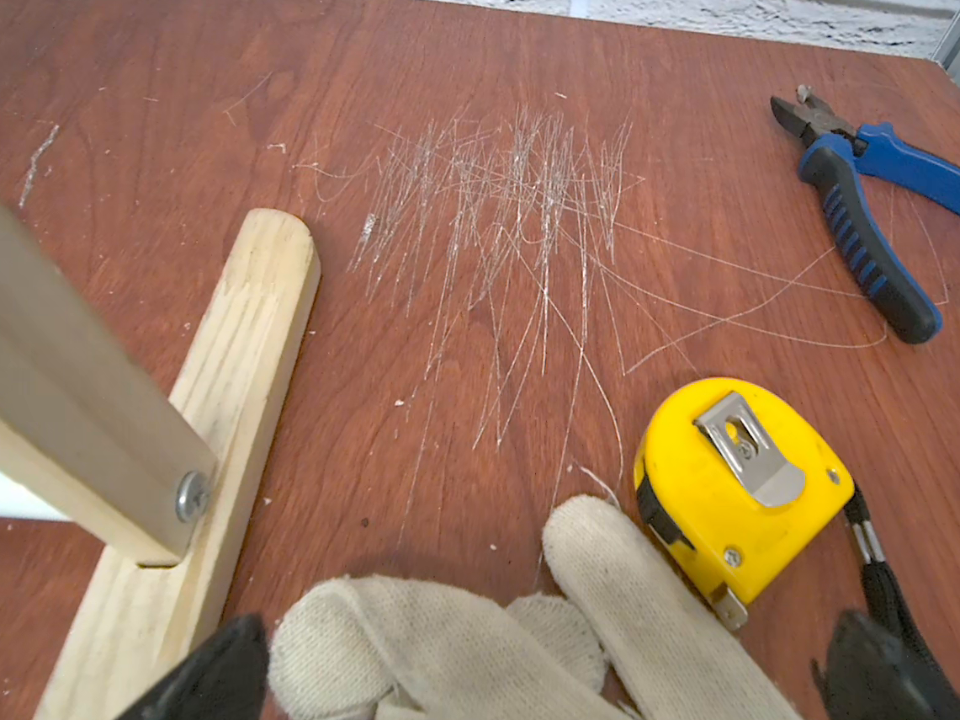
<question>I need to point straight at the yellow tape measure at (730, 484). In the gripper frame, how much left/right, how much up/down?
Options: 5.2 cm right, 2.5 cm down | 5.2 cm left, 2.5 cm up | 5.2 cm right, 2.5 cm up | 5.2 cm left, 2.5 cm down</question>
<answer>5.2 cm right, 2.5 cm down</answer>
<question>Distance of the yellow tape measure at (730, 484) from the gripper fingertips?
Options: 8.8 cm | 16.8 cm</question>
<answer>8.8 cm</answer>
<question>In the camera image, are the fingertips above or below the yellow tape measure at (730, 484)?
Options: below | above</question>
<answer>below</answer>
